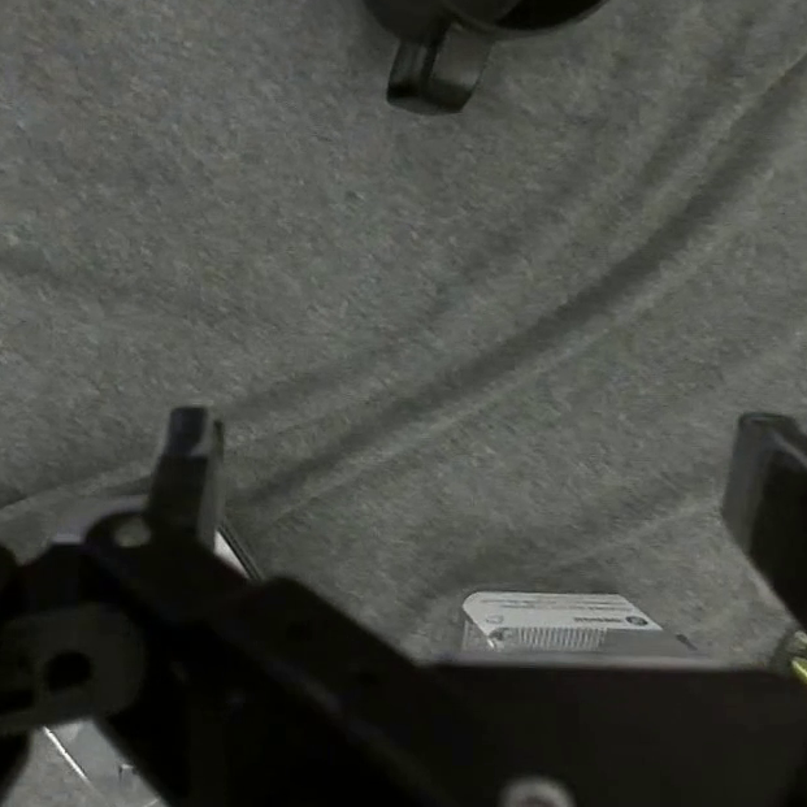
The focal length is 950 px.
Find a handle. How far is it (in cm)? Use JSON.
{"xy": [430, 81], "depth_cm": 33.0}
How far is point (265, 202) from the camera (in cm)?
41.4
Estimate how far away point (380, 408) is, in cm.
44.4
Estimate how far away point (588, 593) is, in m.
0.485
